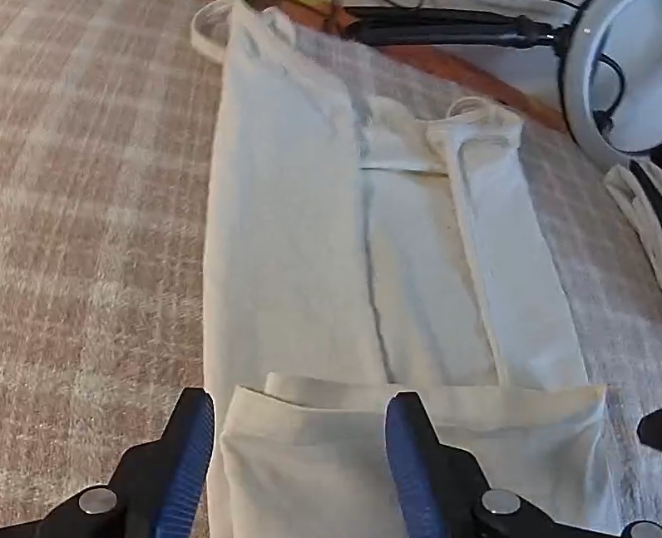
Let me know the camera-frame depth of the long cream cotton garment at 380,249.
25.7 cm
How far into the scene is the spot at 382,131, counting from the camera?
32.5 cm
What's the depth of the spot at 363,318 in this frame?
22.4 cm
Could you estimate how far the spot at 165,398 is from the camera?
17.0 cm
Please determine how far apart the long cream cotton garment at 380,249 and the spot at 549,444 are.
12.9 cm
